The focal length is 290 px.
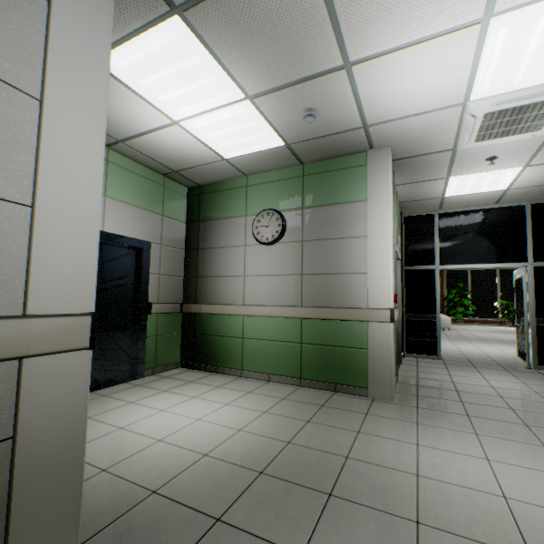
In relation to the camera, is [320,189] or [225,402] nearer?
[225,402]

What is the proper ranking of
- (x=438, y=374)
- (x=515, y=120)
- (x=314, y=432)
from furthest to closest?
1. (x=438, y=374)
2. (x=515, y=120)
3. (x=314, y=432)

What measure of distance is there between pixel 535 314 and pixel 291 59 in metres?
6.39

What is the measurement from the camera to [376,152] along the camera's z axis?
13.0 ft

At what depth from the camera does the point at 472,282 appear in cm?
1710

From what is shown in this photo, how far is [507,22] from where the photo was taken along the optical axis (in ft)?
7.06

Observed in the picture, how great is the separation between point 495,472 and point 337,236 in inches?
115

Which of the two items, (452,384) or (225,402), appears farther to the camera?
(452,384)

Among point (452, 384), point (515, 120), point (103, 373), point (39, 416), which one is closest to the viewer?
point (39, 416)

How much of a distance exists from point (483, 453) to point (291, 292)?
2.74 metres

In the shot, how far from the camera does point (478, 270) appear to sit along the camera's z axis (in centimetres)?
1705

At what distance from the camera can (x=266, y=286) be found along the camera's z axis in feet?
14.9

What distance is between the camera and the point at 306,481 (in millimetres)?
1945

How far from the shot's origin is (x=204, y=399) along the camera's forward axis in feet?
11.6

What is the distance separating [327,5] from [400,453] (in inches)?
135

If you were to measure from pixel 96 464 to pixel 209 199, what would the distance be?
411cm

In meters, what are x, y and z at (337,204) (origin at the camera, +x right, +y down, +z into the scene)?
(0.94, -0.96, 4.15)

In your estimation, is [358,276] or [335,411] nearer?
[335,411]

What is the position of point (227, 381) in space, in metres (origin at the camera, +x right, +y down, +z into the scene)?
(-0.67, 1.64, 4.32)

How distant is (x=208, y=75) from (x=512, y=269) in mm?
19729

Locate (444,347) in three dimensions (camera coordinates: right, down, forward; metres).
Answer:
(4.78, 2.10, 7.95)

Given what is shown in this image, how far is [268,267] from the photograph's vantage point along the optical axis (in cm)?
455

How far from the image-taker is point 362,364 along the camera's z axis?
12.4 feet
